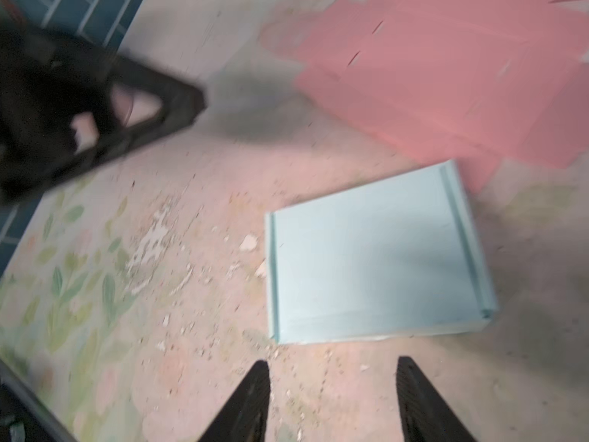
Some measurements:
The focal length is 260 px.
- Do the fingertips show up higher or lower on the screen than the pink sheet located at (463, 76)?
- Lower.
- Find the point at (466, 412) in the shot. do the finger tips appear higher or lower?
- Higher.
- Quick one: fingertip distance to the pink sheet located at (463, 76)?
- 0.271 metres.
